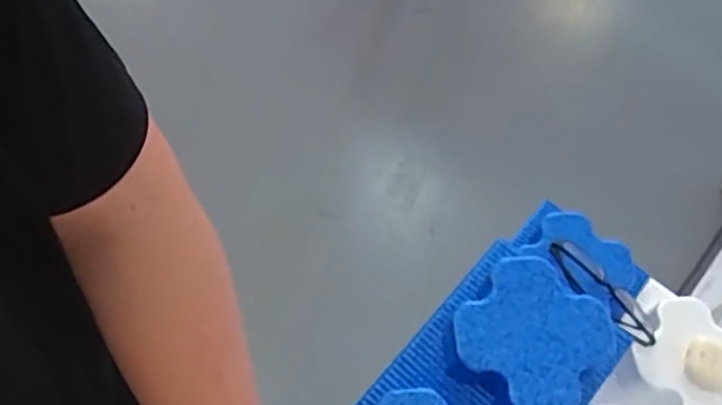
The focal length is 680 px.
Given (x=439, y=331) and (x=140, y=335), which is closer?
(x=140, y=335)

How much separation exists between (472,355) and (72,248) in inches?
12.85

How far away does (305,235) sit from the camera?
203.0cm

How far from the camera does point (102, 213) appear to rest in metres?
0.353

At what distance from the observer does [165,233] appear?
0.367 metres

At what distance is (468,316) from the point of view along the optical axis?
22.36 inches

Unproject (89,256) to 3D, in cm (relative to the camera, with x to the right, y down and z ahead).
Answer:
(-14.8, 2.9, 37.2)

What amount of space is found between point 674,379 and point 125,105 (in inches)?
24.03

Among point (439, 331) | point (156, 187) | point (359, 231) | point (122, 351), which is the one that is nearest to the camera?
point (156, 187)

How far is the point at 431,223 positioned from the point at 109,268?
139.5 cm

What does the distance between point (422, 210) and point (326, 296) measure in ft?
1.353

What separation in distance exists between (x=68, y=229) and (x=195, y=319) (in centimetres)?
8.7

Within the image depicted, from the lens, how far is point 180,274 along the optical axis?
1.244 feet

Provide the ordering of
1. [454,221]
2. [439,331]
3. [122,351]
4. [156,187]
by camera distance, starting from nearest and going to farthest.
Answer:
[156,187], [122,351], [439,331], [454,221]

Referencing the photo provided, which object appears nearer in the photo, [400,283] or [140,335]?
[140,335]

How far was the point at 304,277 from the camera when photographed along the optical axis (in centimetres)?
198.2

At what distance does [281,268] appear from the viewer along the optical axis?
2.031 meters

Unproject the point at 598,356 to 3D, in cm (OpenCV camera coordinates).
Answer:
(19.7, 12.8, 56.7)

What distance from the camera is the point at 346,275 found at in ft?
6.254

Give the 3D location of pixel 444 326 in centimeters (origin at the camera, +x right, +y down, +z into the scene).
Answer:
(7.5, 11.2, 61.3)

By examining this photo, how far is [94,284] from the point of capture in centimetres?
38.3

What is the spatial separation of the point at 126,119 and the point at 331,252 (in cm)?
159.1
